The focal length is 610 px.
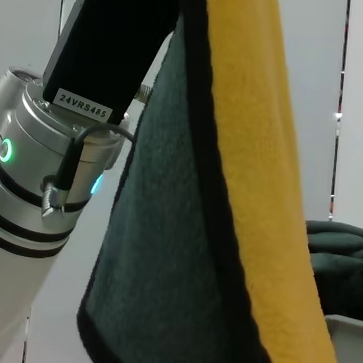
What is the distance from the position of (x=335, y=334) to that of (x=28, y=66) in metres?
0.523

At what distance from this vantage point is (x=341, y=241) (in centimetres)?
64.0

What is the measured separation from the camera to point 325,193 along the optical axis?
0.860m

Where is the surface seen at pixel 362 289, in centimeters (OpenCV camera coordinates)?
(13.5, 8.1, 46.2)

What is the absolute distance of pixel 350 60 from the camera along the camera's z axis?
851mm

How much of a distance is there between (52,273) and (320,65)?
462 mm

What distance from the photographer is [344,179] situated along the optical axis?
33.29 inches

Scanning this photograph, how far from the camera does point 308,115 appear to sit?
0.854 m

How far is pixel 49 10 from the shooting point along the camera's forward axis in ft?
2.540

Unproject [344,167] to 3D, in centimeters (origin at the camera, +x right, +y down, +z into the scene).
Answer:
(22.4, -2.0, 84.8)

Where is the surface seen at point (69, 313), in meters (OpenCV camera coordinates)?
(-0.143, 0.168, 0.773)

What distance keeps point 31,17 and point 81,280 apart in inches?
13.40

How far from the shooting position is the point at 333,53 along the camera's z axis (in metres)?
0.863

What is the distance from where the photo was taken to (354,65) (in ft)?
2.767

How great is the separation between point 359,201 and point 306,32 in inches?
9.63

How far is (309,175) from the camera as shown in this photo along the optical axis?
0.854m
